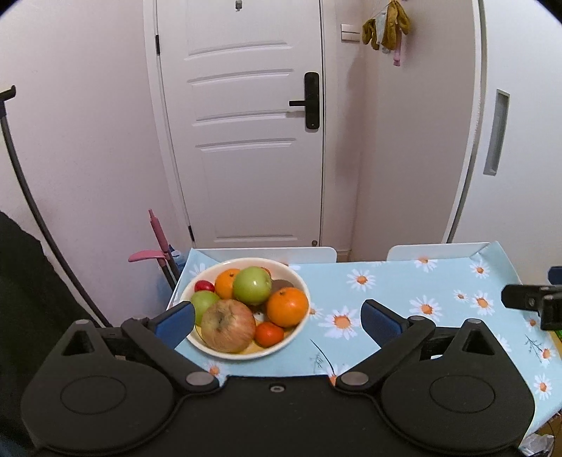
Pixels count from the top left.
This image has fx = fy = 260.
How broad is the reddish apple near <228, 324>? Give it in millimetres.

Approximately 73 mm.

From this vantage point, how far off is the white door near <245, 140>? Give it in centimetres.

Approximately 121.7 cm.

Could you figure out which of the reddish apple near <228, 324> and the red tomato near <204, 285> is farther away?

The red tomato.

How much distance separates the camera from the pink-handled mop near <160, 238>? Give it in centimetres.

Approximately 59.4 cm.

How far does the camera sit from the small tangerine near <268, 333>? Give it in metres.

Approximately 0.338 m.

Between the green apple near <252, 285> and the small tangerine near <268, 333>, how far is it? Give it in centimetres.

Approximately 7.0 cm.

